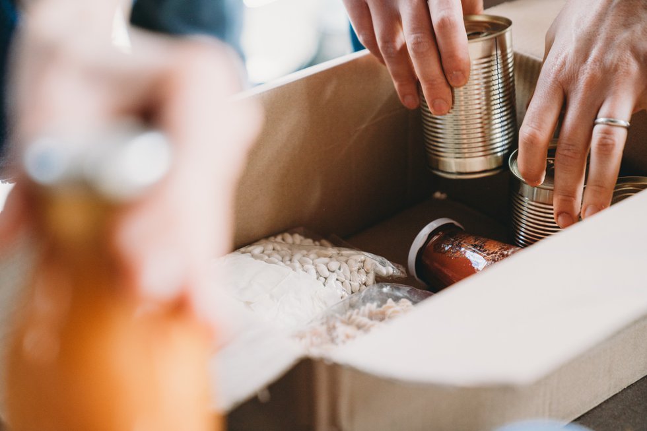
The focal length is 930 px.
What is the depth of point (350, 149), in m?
0.811
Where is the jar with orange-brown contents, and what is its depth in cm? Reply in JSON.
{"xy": [452, 254], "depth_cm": 71.2}
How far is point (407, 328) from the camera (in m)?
0.485
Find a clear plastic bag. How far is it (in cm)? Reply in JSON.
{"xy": [324, 261], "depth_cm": 72.6}
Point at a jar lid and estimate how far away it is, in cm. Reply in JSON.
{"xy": [424, 239], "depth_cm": 73.6}
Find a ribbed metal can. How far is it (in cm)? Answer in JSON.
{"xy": [476, 107], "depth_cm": 69.7}
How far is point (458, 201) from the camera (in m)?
0.886
